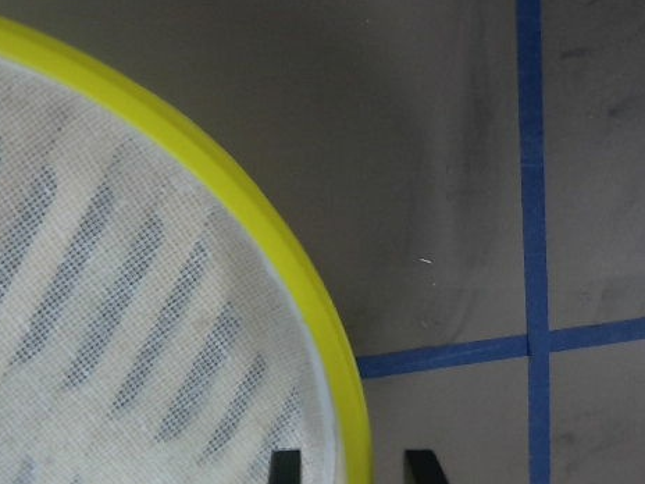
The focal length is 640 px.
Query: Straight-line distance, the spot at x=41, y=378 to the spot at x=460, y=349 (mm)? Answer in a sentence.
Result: The distance is about 171 millimeters.
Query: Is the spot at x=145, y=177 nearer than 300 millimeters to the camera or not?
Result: Yes
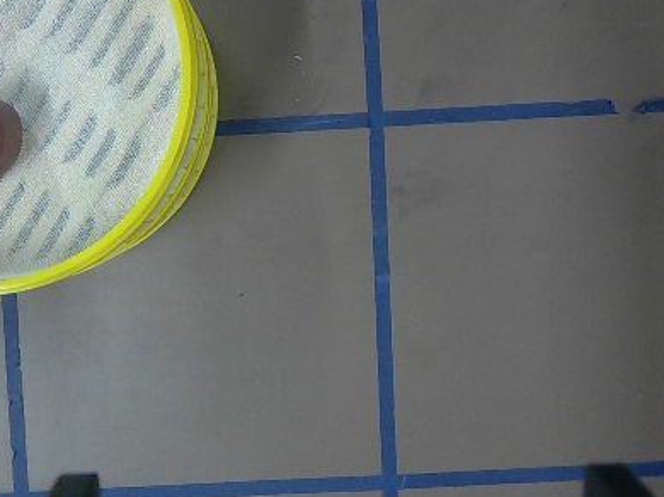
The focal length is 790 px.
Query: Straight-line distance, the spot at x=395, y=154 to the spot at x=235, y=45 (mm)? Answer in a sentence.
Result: The distance is about 124 millimeters.
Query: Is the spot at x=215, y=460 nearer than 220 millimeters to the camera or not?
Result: No
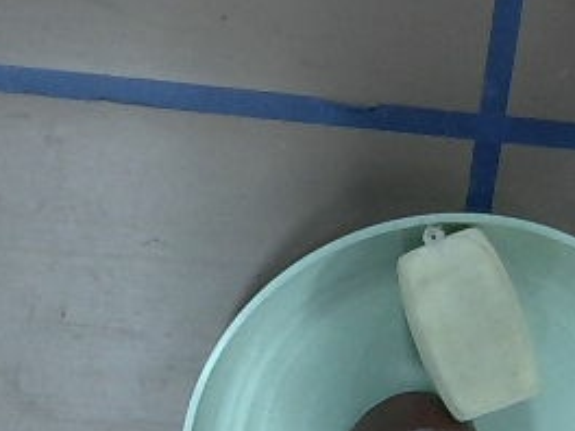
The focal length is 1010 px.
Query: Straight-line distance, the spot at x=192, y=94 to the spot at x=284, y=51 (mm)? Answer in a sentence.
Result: The distance is about 36 millimeters.
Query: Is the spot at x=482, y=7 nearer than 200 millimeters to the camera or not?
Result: No
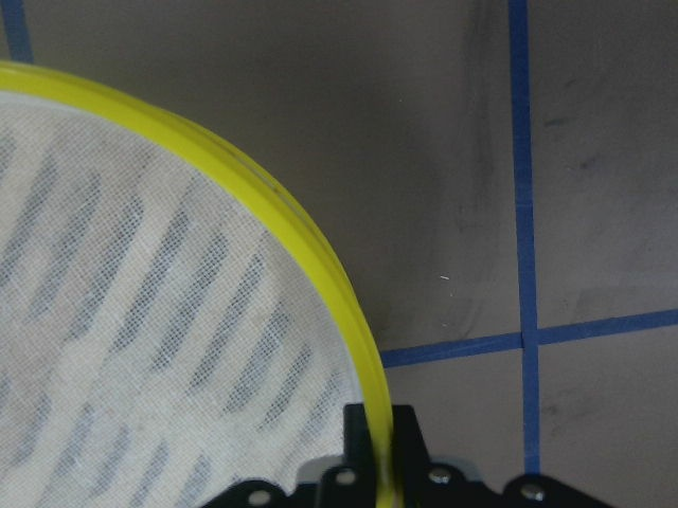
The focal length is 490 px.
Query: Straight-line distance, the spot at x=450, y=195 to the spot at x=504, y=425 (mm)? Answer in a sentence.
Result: The distance is about 140 millimeters.
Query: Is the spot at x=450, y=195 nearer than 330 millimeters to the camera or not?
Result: Yes
